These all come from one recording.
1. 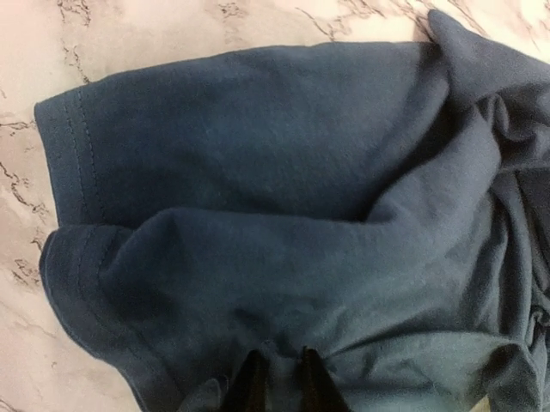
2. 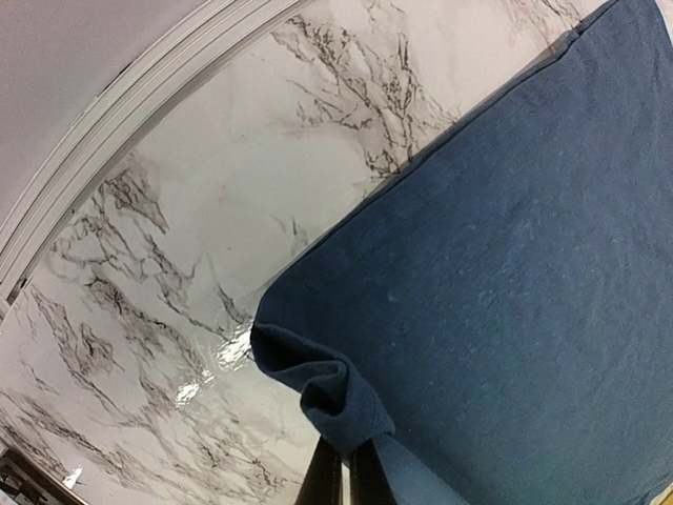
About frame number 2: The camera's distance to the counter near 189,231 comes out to 0.164 m.
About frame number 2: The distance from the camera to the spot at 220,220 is 0.165 m.
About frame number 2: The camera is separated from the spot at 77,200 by 0.150 m.
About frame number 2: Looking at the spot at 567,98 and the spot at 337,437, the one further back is the spot at 567,98.
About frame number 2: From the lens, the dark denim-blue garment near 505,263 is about 0.192 m away.
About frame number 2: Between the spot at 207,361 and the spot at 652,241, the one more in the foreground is the spot at 207,361.
